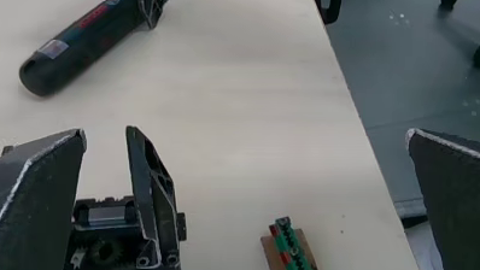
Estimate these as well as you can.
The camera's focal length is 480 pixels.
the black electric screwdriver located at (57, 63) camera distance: 39 centimeters.
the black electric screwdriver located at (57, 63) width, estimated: 4 centimeters.
